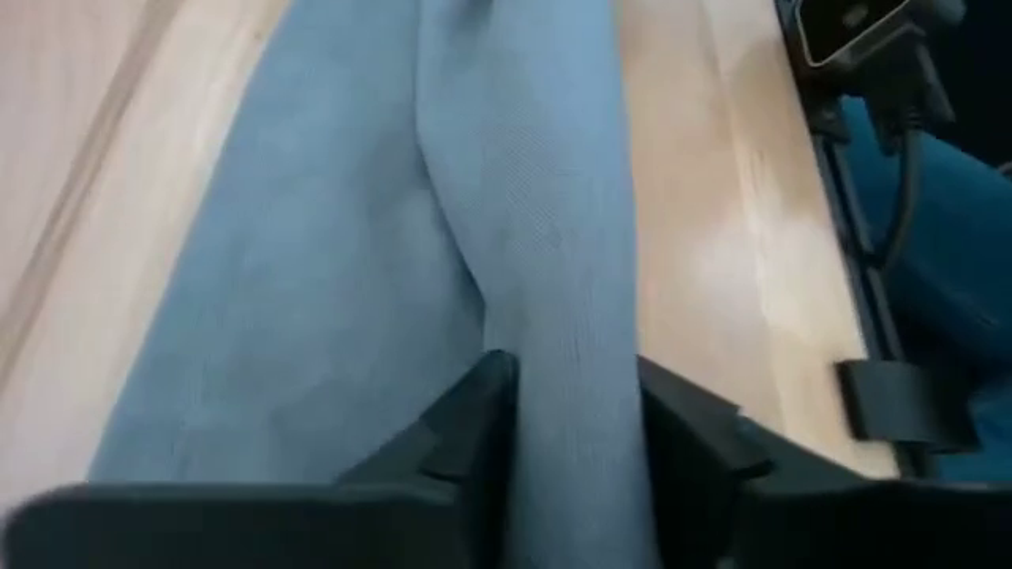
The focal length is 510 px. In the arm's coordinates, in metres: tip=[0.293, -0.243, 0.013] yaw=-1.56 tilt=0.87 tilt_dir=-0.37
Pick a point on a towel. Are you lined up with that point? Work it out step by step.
Towel: pixel (530, 269)
Going straight down, the gripper lands at: (557, 379)
Gap right in the image ≈ -0.011 m
Gap up in the image ≈ 0.019 m
Image right, in the arm's axes = (cos(yaw), sin(yaw)) = (cos(-1.56), sin(-1.56)) = (0.011, -1.000)
Image up, in the arm's axes = (-sin(yaw), cos(yaw)) = (1.000, 0.011)
Move = gap right * image right + gap up * image up = -0.011 * (0.011, -1.000) + 0.019 * (1.000, 0.011) = (0.019, 0.011) m
Goal = tip + move = (0.293, -0.243) + (0.019, 0.011) = (0.312, -0.232) m
Length of the move = sqrt(0.019^2 + 0.011^2) = 0.022 m
Lined up (within 0.02 m)? 0.022 >= 0.02, so no
